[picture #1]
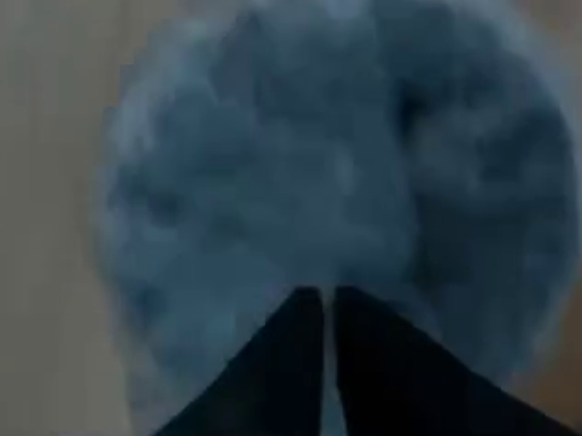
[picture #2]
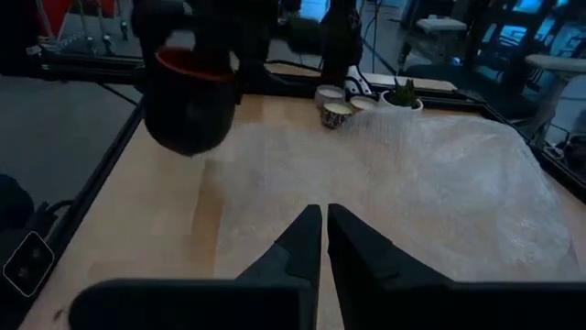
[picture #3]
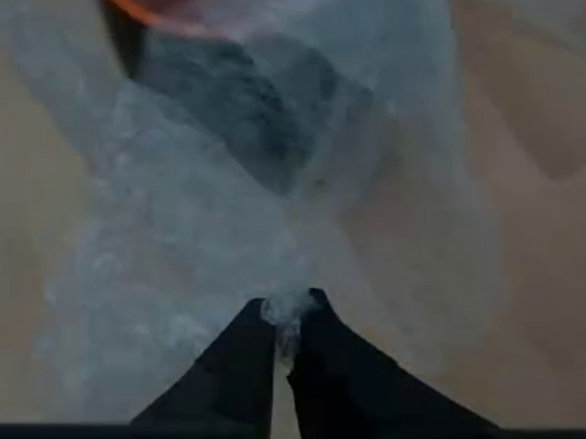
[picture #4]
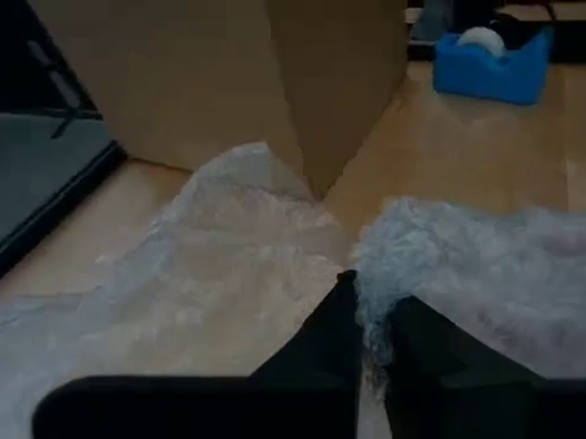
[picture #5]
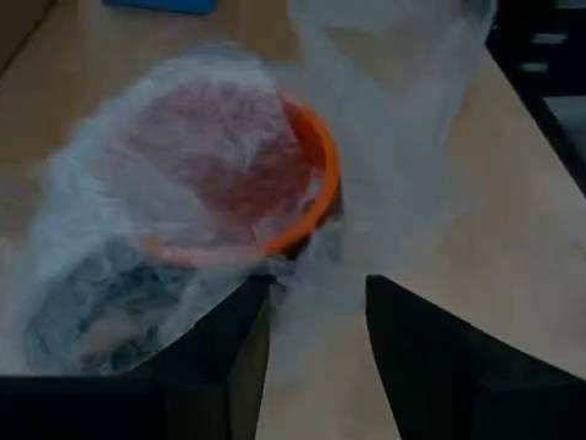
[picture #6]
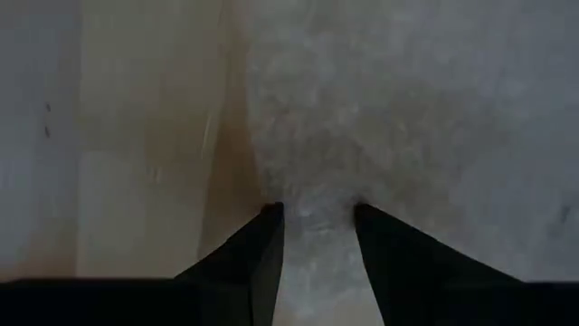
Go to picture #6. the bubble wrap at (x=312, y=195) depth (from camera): 10 centimetres
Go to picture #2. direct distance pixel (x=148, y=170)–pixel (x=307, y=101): 38 centimetres
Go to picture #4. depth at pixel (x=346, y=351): 6 centimetres
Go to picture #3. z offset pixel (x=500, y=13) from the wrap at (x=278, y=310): 15 centimetres
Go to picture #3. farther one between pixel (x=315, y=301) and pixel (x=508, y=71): pixel (x=508, y=71)
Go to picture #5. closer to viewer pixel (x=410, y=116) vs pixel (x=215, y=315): pixel (x=215, y=315)
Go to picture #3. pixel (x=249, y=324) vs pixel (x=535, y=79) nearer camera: pixel (x=249, y=324)
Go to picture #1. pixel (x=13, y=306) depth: 21 centimetres
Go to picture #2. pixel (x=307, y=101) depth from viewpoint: 67 centimetres
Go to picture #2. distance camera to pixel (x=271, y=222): 37 centimetres
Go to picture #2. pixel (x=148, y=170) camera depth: 41 centimetres
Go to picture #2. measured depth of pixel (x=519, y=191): 51 centimetres
